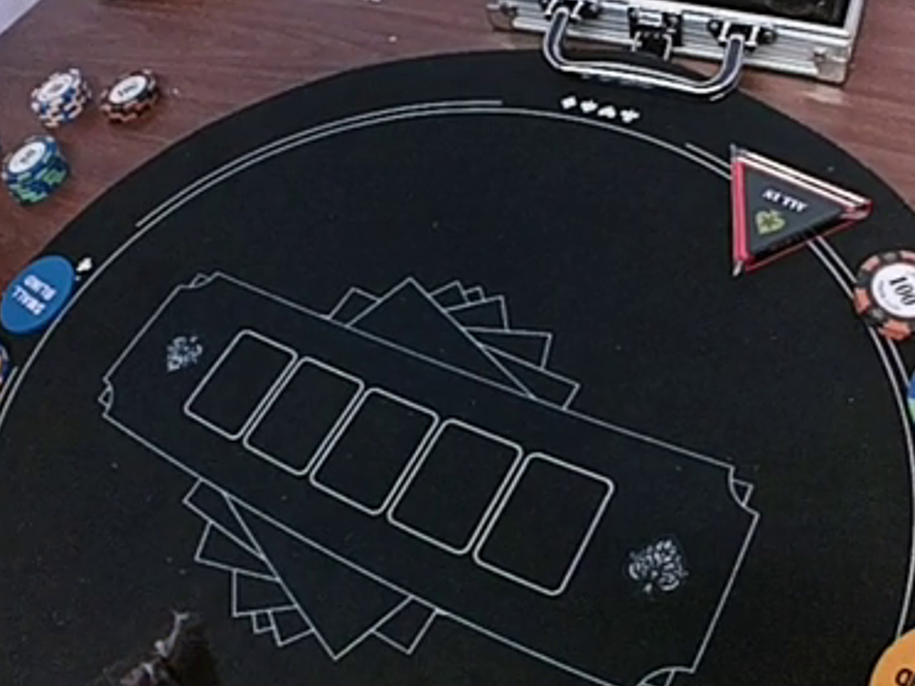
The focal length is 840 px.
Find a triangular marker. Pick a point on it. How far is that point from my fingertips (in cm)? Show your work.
Where the fingertips would meet: pixel (578, 680), depth ≈ 9.2 cm
Triangular marker: pixel (785, 205), depth ≈ 35.0 cm
Forward = object depth - fingertip depth = 35.0 - 9.2 = 25.8 cm
Right of the fingertips ≈ 9.3 cm
Down from the fingertips ≈ -6.7 cm
Straight-line distance = √(forward² + right² + down²) = √(25.8² + 9.3² + (-6.7)²) = 28.2 cm
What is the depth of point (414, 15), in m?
0.50
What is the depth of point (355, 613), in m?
0.25
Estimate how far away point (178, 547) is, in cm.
27.4
